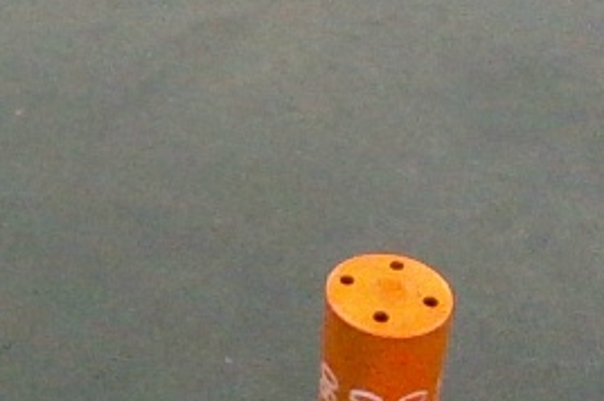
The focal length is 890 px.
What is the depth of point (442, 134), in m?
0.587
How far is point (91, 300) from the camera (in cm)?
43.1
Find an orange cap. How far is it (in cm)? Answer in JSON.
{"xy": [382, 368], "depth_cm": 30.7}
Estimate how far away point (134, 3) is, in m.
0.781
